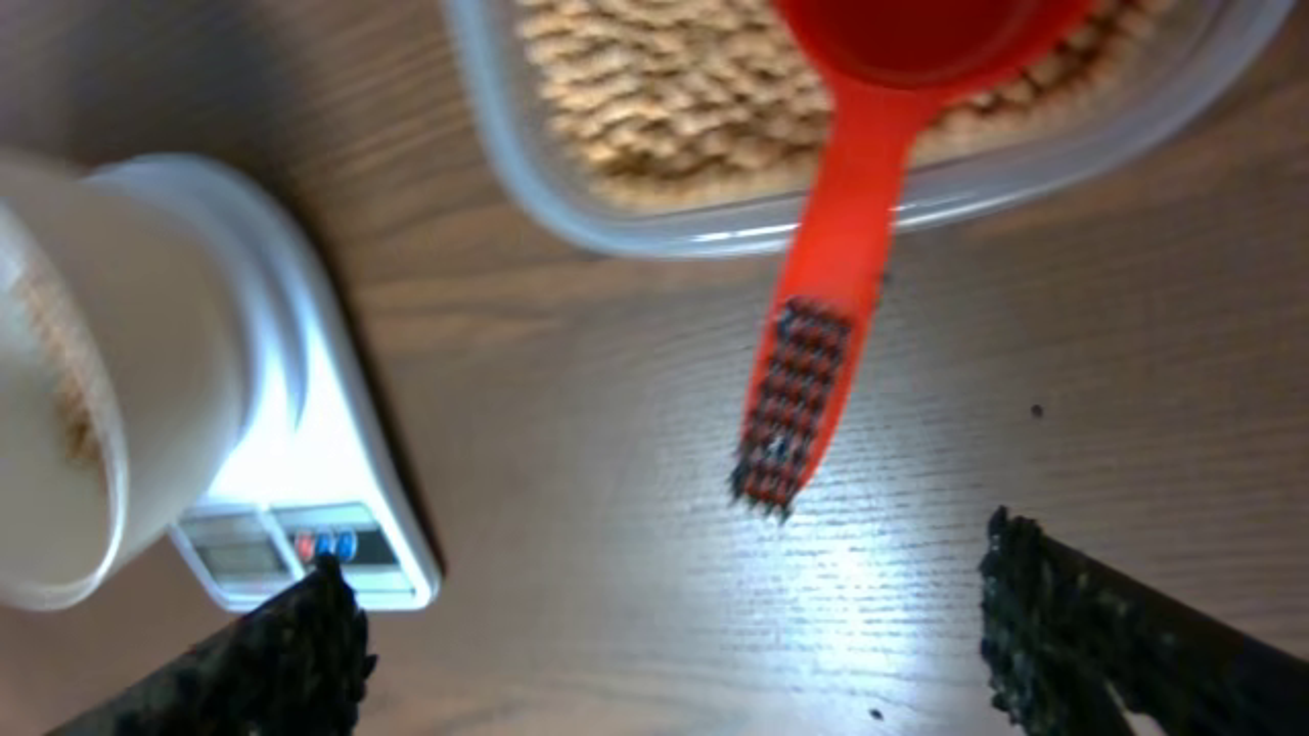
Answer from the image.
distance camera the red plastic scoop I'd say 14.0 cm.
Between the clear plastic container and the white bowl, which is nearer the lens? The clear plastic container is in front.
